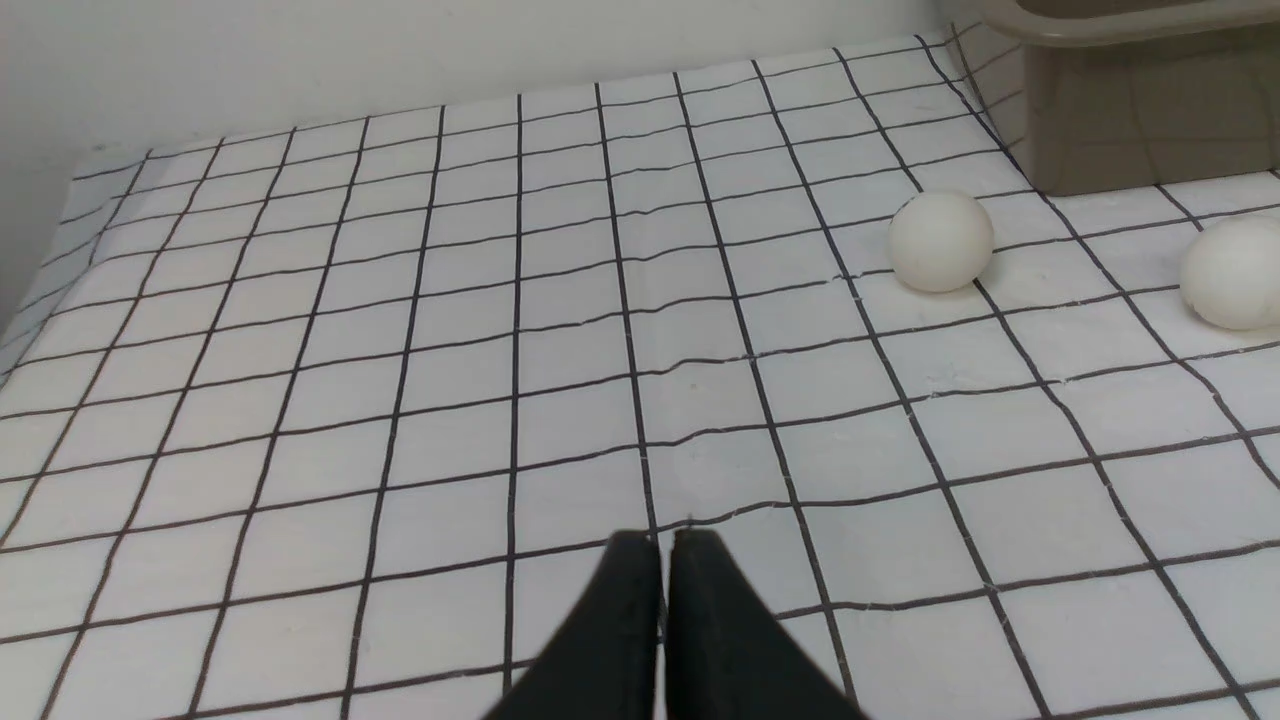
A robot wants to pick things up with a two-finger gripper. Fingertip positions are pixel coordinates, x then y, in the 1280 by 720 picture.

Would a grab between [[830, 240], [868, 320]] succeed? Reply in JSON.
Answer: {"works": false, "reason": "misses"}

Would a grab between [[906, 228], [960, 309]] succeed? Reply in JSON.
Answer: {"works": true}

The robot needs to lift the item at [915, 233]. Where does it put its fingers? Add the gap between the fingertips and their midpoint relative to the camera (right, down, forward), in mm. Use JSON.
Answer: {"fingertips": [[861, 243], [1016, 290]], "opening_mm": 66, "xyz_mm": [117, -43, 363]}

